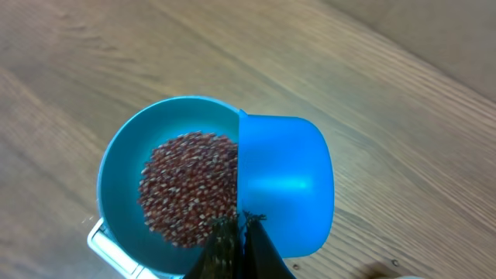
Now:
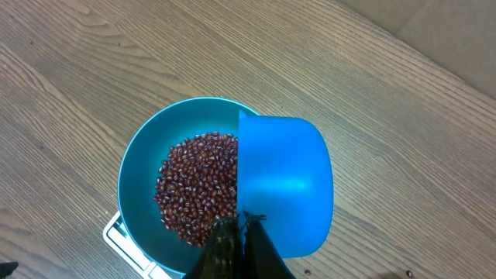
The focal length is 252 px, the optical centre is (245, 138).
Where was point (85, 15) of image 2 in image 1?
[61, 18]
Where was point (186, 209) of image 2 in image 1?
[170, 210]
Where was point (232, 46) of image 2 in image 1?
[212, 44]
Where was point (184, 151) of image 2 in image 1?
[167, 152]
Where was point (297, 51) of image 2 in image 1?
[279, 48]
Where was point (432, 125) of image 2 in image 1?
[413, 117]
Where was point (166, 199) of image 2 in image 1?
[149, 201]
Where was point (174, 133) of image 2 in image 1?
[155, 134]
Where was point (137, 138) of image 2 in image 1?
[116, 140]
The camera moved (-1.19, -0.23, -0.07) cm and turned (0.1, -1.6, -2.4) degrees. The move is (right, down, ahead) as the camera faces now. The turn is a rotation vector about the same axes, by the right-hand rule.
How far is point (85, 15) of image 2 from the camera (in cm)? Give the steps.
Match in image 1: (61, 18)
Lens distortion: small
Without the rotation = (61, 18) rotated by (-0.1, 1.6, 2.4) degrees = (77, 14)
Shift in x = 77 - 85 = -8 px, too small to triangulate
Estimated depth ≈ 38.9 cm
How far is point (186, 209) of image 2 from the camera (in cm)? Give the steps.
Match in image 1: (170, 210)
Lens distortion: small
Without the rotation = (170, 210) rotated by (-0.1, 1.6, 2.4) degrees = (175, 207)
Shift in x = 175 - 186 = -11 px
Pixels from centre = 175 - 245 = -70 px
Depth = (focal length · move right - pixels from centre · move ahead) / shift = (252 · (-1.19) - (-70) · (-0.07)) / (-11) = (-299.88 - 4.9) / (-11) = -304.78 / (-11) = 27.7 cm
